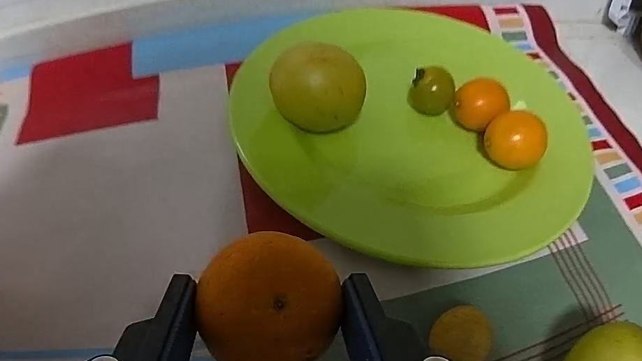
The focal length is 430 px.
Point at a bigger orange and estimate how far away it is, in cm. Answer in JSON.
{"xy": [268, 295], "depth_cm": 10.2}
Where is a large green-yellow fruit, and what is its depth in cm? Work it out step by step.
Position in the image: (318, 87)
Edges: (270, 87), (365, 87)
Size in pixels = 365 − 270 = 95 px
True size ≈ 5.0 cm
Distance = focal length × true size ÷ size in pixels = 430 × 5.0 ÷ 95 = 22.6 cm
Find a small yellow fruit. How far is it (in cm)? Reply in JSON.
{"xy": [462, 329], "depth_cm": 14.2}
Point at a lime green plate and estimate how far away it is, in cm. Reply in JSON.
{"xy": [404, 184], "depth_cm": 21.4}
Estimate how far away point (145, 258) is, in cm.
19.7
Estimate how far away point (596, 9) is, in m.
0.341
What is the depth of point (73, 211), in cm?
21.7
